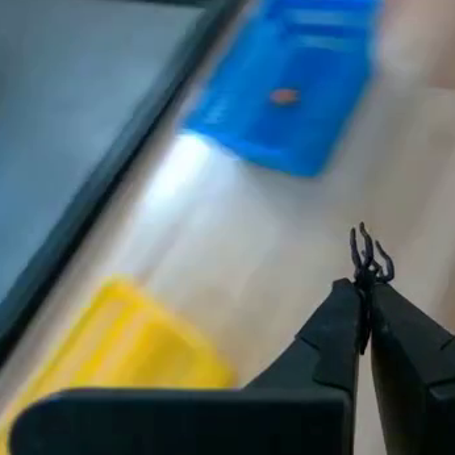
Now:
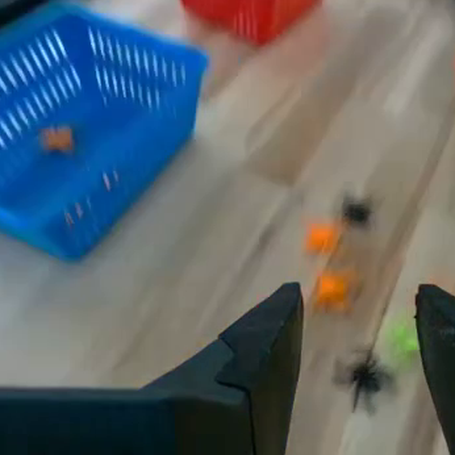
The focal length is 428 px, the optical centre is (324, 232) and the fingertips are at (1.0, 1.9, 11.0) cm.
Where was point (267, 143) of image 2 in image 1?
[438, 57]
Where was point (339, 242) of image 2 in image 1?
out of view
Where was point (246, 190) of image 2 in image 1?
[424, 101]
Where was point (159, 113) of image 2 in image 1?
[351, 55]
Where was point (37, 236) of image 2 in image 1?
[286, 164]
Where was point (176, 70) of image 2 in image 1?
[359, 17]
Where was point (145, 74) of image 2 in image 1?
[336, 27]
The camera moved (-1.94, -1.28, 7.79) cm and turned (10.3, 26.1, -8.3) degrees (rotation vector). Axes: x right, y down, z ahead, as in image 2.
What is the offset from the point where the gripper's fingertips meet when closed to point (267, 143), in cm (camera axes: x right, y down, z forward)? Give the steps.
Same point in image 1: (438, 57)
Lens distortion: small, but there's too little parallax to triangulate reliably
Depth ~ 31.1 cm
Right of the camera = (x - centre x) * depth / focal length = (267 - 324) * 31.1 / 428 = -4.1 cm
Down from the camera = (y - centre y) * depth / focal length = (143 - 232) * 31.1 / 428 = -6.5 cm
From the fingertips = (right, down, depth) - fingertips = (-4.1, -6.5, 31.1) - (1.0, 1.9, 11.0) = (-5.1, -8.4, 20.1) cm
Would the fingertips close on that exact spot? no
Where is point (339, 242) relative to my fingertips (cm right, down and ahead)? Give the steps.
Same point in image 1: out of view, so can't triangulate
Depth ~ 27.0 cm
Right of the camera = (x - centre x) * depth / focal length = (339 - 324) * 27.0 / 428 = 0.9 cm
Down from the camera = (y - centre y) * depth / focal length = (242 - 232) * 27.0 / 428 = 0.6 cm
From the fingertips = (right, down, depth) - fingertips = (0.9, 0.6, 27.0) - (1.0, 1.9, 11.0) = (-0.1, -1.3, 16.0) cm
Would the fingertips close on that exact spot? no
